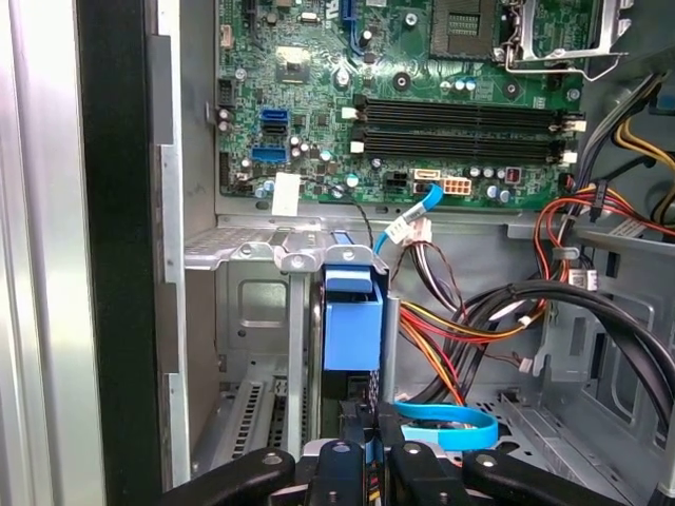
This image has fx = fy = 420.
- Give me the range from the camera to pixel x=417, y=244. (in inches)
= 11.3
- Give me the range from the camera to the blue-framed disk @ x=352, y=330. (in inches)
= 6.0
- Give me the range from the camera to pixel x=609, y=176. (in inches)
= 11.7
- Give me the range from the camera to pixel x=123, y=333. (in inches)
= 5.2
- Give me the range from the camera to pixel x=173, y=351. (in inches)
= 5.5
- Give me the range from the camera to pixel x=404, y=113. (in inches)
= 10.6
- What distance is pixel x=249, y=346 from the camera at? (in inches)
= 12.2
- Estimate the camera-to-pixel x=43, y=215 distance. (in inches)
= 4.8
